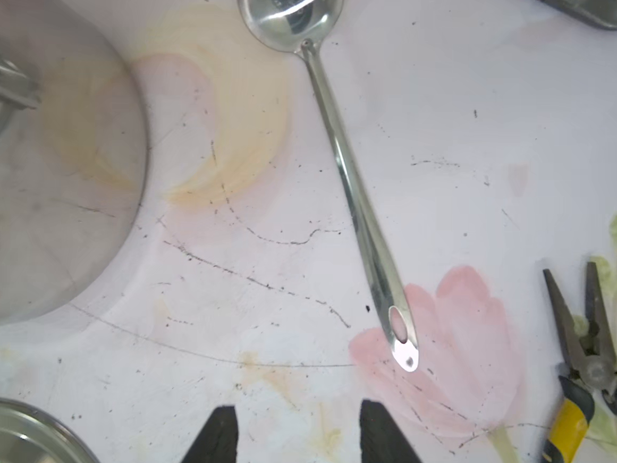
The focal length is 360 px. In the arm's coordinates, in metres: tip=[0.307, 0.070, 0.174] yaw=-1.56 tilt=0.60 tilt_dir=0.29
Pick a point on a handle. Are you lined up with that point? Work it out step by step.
Handle: pixel (379, 263)
Spot straight below the gripper: (338, 324)
Gap right in the picture ≈ 0.028 m
Gap up in the picture ≈ 0.040 m
Picture right, in the arm's axes = (cos(yaw), sin(yaw)) = (cos(-1.56), sin(-1.56)) = (0.011, -1.000)
Picture up, in the arm's axes = (-sin(yaw), cos(yaw)) = (1.000, 0.011)
Move = gap right × picture right + gap up × picture up = 0.028 × (0.011, -1.000) + 0.040 × (1.000, 0.011) = (0.040, -0.028) m
Goal = tip + move = (0.307, 0.070) + (0.040, -0.028) = (0.347, 0.042) m
Distance to move = √(0.040² + (-0.028)²) = 0.049 m
Lined up (within 0.02 m)? 0.049 ≥ 0.02, so no
